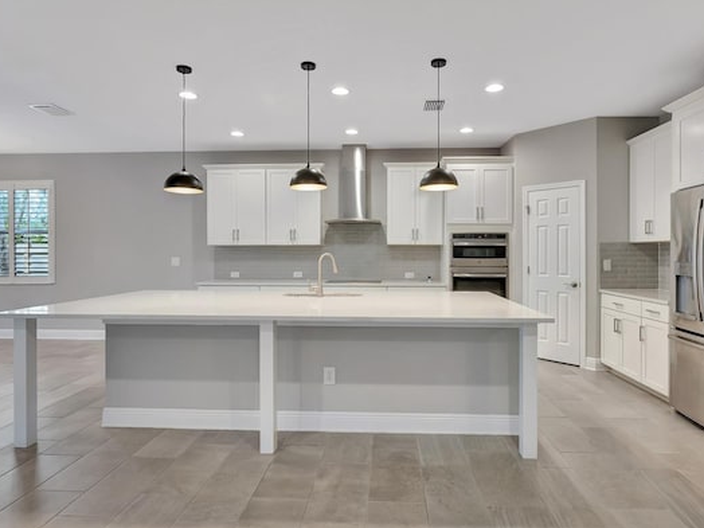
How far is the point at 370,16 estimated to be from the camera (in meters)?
2.71

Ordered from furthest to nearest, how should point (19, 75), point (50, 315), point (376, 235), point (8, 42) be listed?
point (376, 235), point (19, 75), point (8, 42), point (50, 315)

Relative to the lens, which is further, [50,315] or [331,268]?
[331,268]

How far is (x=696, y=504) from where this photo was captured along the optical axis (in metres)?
2.09

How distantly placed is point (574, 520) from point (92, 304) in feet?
9.96

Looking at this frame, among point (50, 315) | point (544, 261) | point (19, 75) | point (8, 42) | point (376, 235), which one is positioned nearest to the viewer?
point (50, 315)

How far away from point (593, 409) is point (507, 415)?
3.41 ft

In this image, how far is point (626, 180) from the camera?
4.54 meters

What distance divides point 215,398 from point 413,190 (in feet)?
12.0

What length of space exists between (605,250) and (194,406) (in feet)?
13.9

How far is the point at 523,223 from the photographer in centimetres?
527

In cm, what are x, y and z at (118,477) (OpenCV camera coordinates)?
(-128, 118, 247)

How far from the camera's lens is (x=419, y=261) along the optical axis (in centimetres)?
607

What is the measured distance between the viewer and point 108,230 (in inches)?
254

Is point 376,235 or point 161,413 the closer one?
point 161,413

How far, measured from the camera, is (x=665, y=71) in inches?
135

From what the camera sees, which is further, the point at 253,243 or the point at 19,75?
the point at 253,243

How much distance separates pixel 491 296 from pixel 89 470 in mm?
2894

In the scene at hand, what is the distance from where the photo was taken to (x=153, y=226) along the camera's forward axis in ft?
21.0

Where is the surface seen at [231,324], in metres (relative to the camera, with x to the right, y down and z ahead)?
(-0.79, 0.40, 2.93)

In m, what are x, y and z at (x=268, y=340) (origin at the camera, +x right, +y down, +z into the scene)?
(-0.51, 0.47, 2.69)

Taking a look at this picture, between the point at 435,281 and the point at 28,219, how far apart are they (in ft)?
19.6

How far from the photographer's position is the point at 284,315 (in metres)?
2.56
